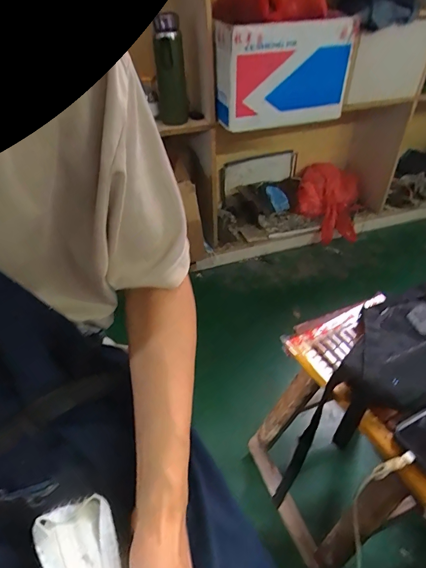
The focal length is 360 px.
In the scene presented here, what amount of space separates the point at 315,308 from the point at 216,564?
3.505 ft

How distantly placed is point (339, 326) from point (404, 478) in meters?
0.27

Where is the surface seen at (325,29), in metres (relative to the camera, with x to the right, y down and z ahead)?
(0.305, -0.693, 0.980)

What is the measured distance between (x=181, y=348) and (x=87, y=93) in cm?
23.9

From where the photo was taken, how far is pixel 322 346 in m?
0.67

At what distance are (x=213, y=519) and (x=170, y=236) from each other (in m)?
0.31

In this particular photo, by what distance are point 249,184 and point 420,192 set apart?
33.70 inches

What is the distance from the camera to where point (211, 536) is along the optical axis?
0.38m

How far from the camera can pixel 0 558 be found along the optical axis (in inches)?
12.04

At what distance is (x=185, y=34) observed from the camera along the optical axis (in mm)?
1050

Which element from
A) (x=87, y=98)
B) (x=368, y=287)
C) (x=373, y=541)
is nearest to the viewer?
(x=87, y=98)

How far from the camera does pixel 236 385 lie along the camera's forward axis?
117.6cm

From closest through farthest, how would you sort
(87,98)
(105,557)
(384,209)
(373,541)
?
(87,98) < (105,557) < (373,541) < (384,209)

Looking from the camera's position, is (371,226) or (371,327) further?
(371,226)

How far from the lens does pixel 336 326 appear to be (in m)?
0.69

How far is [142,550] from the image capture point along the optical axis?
11.59 inches

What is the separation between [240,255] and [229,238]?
102 millimetres

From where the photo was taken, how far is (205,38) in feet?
3.31

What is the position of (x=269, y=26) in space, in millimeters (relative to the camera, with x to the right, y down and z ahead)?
(147, -667, 932)

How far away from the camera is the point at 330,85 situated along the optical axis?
3.505 feet

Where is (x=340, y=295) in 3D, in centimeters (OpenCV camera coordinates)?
(50.3, 4.4, 142.1)

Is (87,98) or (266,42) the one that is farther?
(266,42)

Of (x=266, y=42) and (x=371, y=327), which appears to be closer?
(x=371, y=327)
